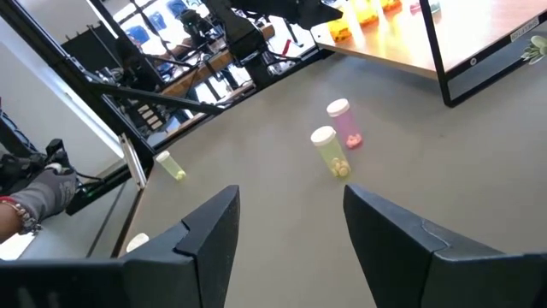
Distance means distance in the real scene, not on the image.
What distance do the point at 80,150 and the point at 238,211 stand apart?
3463 mm

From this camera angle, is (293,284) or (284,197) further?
(284,197)

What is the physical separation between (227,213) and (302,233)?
0.22m

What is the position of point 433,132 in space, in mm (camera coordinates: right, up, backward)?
(176, 24, -303)

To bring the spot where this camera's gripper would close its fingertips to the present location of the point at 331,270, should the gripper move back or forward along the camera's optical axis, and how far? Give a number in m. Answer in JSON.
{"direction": "forward", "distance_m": 0.132}

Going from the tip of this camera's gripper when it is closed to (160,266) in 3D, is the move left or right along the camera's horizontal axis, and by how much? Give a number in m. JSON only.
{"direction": "left", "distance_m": 0.029}

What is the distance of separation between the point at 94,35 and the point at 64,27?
1.482 feet

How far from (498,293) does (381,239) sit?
35 millimetres

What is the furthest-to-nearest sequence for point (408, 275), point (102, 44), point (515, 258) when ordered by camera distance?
1. point (102, 44)
2. point (408, 275)
3. point (515, 258)

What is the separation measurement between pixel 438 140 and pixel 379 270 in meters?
0.26

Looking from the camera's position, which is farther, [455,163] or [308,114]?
[308,114]

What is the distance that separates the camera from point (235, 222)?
0.315 feet

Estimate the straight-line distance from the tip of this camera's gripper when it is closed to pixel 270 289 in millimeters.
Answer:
183

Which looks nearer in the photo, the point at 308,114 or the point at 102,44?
the point at 308,114

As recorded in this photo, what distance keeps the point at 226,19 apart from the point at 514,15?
0.49 metres

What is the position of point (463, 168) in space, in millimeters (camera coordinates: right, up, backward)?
(173, -13, -251)

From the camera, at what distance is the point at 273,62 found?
69.1 cm

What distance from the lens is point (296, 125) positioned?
47.6 centimetres

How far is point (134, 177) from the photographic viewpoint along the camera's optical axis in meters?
0.64

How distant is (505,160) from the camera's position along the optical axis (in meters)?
0.24

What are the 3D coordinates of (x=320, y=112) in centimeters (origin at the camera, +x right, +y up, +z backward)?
(7.9, 7.0, -46.9)

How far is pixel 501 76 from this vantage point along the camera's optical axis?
317 mm

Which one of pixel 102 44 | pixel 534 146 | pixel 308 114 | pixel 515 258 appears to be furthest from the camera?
pixel 102 44

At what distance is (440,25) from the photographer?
0.38m

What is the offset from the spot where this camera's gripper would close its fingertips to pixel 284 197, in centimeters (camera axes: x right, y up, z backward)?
(0.4, -3.5, -24.0)

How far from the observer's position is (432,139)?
11.66 inches

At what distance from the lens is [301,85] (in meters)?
0.60
